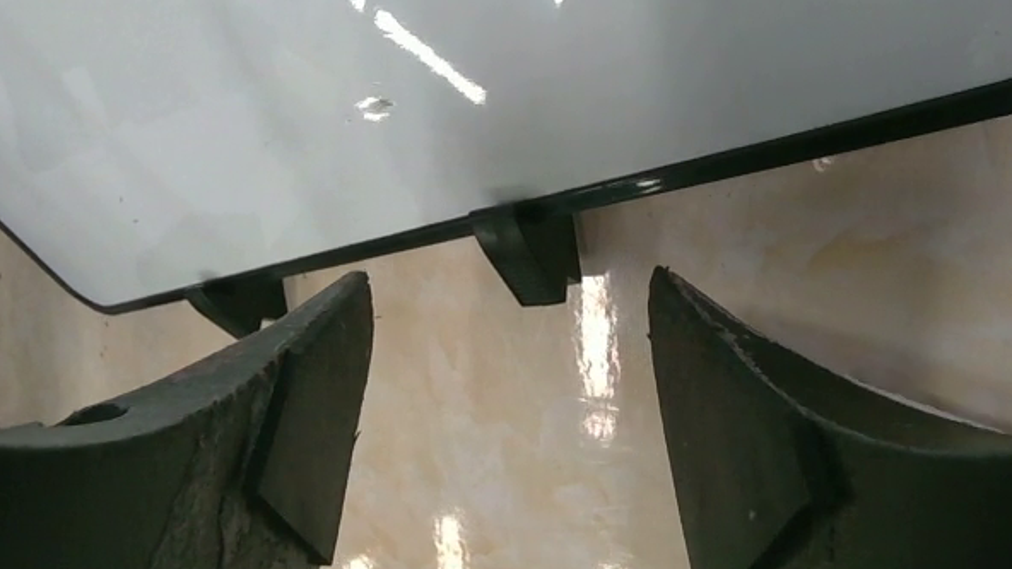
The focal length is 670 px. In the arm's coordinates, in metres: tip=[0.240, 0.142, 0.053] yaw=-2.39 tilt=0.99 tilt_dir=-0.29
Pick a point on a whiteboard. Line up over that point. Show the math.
Whiteboard: pixel (308, 16)
Where the gripper would land: (552, 274)
Error right in the image ≈ -0.040 m
Error up in the image ≈ 0.059 m
Image right, in the arm's axes = (cos(yaw), sin(yaw)) = (cos(-2.39), sin(-2.39)) = (-0.731, -0.683)
Image up, in the arm's axes = (-sin(yaw), cos(yaw)) = (0.683, -0.731)
Move = error right · image right + error up · image up = -0.040 · (-0.731, -0.683) + 0.059 · (0.683, -0.731) = (0.070, -0.016) m
Target = tip + move = (0.240, 0.142) + (0.070, -0.016) = (0.310, 0.126) m
Distance to move = √(0.070² + (-0.016)²) = 0.072 m
Lined up already (within 0.02 m)? 0.072 ≥ 0.02, so no
